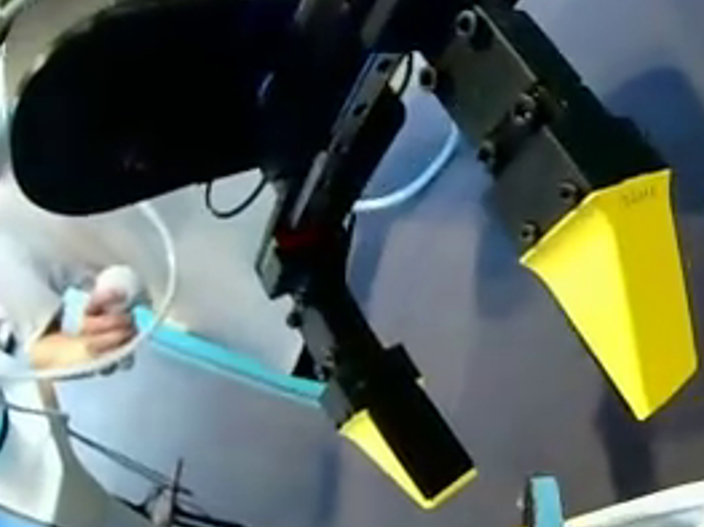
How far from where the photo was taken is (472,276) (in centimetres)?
41.9

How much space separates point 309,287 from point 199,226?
1.999 feet

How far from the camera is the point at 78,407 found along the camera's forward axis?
6.283 feet

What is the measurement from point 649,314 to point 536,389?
23.2 centimetres

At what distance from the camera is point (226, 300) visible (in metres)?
0.787

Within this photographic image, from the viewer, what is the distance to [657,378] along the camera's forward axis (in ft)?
0.269

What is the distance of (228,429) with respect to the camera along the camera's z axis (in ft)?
7.411

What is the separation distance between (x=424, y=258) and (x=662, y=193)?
0.437 meters

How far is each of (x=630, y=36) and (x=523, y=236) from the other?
367 mm

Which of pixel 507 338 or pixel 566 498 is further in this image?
pixel 507 338

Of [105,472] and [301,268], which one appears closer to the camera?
[301,268]

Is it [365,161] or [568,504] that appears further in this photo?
[568,504]

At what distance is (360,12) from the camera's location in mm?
103

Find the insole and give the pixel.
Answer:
[544, 512]

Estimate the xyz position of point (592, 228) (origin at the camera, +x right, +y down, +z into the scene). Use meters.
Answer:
(0.036, -0.006, 0.079)

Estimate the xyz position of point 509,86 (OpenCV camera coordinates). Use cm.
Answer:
(2.4, -3.0, 8.8)

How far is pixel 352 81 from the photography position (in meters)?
0.130

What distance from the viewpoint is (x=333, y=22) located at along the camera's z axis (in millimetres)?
113
